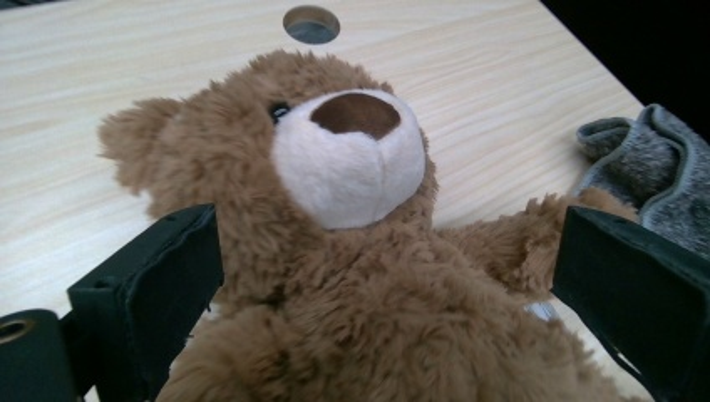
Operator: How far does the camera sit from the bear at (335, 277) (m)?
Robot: 0.131
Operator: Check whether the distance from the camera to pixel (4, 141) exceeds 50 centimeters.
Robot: no
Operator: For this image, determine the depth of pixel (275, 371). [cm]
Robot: 11.3
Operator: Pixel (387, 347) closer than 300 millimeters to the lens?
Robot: yes
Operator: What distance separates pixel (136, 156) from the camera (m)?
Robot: 0.150
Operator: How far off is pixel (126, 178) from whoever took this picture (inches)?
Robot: 6.0
